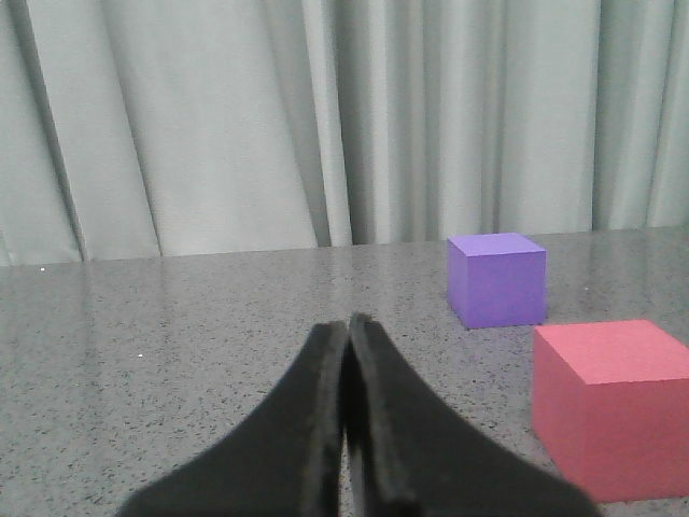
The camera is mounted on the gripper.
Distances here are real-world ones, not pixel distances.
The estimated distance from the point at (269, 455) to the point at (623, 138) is seventy centimetres.
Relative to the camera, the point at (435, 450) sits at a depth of six centimetres.
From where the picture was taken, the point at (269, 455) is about six centimetres away.
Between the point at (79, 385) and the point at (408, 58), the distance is forty-nine centimetres.
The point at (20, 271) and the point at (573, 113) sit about seventy centimetres from each other.
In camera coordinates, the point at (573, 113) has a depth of sixty-four centimetres.
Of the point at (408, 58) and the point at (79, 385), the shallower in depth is the point at (79, 385).
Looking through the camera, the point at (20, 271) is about sixty-six centimetres away.
